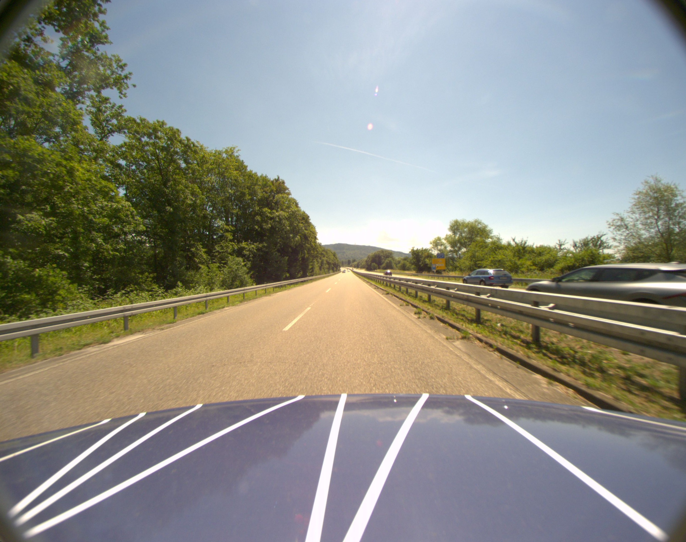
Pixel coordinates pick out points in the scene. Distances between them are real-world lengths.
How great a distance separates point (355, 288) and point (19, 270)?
61.1ft

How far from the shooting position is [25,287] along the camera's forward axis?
300 inches

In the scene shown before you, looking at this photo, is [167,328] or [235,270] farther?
[235,270]

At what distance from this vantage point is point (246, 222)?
106ft

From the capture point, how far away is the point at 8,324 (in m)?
6.20

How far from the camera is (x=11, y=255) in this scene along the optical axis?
7.15m

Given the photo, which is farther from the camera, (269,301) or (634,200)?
(634,200)

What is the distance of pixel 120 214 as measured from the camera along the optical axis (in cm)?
1633

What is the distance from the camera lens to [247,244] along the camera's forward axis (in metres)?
33.7

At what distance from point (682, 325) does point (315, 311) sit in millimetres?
9473

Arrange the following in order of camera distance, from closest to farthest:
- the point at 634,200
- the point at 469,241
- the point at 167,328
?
the point at 167,328 < the point at 634,200 < the point at 469,241

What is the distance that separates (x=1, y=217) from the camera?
1637 centimetres

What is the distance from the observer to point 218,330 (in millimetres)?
7322

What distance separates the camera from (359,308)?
10636 millimetres

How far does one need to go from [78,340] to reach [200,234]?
20.2 meters

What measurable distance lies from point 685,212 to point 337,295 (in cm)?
2115

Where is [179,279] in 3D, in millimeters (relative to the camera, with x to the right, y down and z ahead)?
(-13478, 509, 19681)

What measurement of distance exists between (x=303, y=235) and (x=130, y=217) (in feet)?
73.7

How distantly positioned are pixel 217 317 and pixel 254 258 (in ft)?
85.4

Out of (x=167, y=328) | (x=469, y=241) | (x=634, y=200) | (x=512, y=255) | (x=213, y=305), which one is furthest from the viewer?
(x=469, y=241)

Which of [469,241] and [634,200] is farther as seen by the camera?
[469,241]

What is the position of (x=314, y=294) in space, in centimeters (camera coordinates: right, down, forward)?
(-228, 153, 1811)

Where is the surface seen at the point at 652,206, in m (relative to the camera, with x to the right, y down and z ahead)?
(18.65, -4.07, 14.56)
